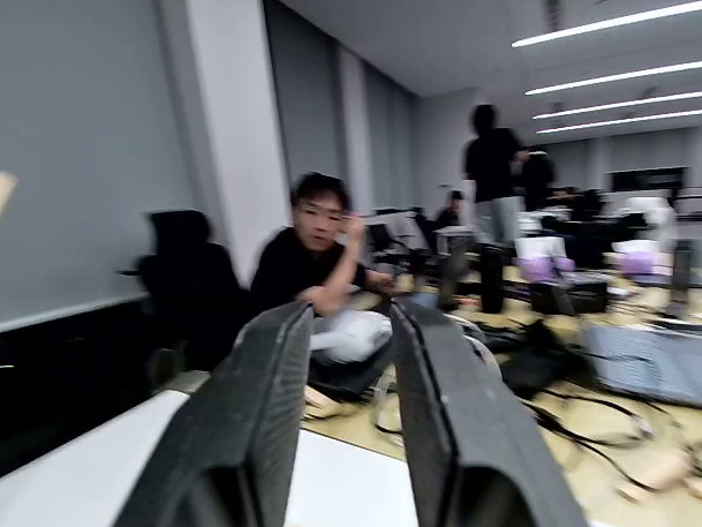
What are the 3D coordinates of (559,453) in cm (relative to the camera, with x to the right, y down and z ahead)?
(27.9, 25.5, 45.3)

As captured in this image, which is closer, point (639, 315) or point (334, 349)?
point (334, 349)

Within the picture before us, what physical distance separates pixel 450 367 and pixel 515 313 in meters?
1.099

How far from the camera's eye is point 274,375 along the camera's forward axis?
0.064 m

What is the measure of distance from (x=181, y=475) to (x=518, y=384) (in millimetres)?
652

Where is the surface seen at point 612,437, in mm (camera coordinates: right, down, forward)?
(365, 243, 471)

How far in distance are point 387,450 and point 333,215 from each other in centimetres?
78.9

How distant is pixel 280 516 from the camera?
2.62 inches

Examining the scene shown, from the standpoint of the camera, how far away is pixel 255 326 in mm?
76

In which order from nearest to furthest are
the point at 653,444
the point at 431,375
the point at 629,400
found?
1. the point at 431,375
2. the point at 653,444
3. the point at 629,400

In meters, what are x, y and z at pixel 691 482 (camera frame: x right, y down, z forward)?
(0.389, 0.250, 0.374)

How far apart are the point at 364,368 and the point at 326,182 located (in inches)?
26.26

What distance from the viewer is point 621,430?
1.588ft

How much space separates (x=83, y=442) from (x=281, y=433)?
682 mm

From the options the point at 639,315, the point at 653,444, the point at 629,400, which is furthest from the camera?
the point at 639,315

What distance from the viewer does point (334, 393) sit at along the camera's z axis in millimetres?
626

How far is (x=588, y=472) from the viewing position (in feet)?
1.363

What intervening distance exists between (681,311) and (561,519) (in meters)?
1.225

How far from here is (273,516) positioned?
6.2cm

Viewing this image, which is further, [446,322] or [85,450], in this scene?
[85,450]

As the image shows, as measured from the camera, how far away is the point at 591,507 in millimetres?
366

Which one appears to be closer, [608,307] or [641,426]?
[641,426]

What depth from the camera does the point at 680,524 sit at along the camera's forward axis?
0.332m
